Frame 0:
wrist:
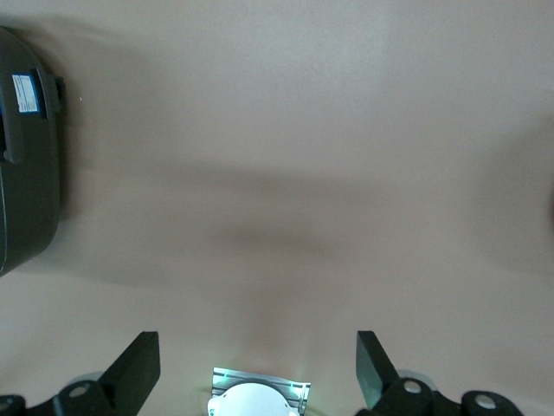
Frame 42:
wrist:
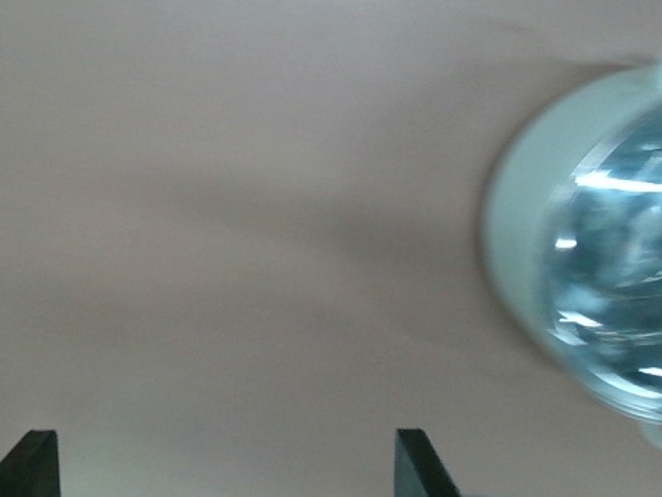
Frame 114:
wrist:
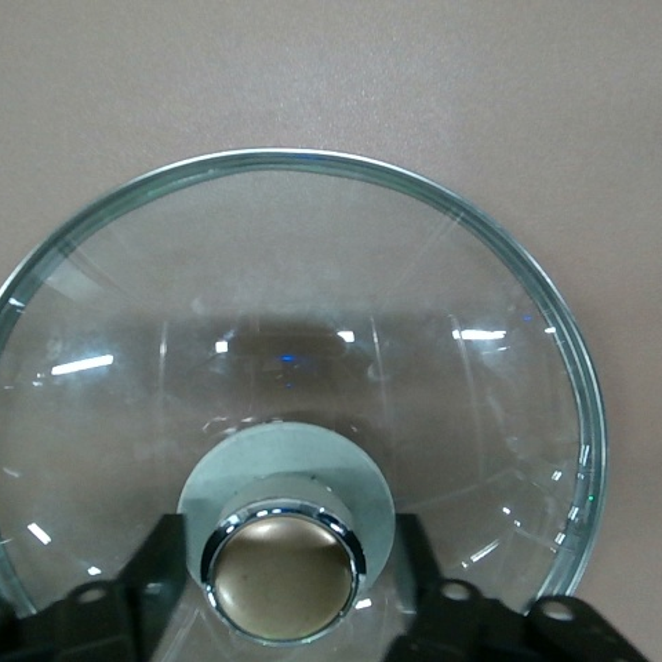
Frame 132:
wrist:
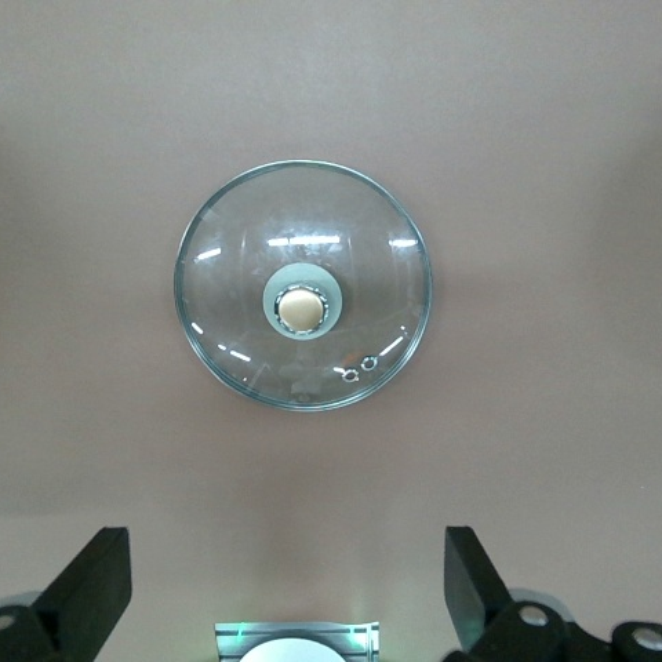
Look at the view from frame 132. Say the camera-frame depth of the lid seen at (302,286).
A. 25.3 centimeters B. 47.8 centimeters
B
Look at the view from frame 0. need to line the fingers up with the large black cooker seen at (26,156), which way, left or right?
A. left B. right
A
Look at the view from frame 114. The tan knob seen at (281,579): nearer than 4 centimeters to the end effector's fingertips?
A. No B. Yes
B
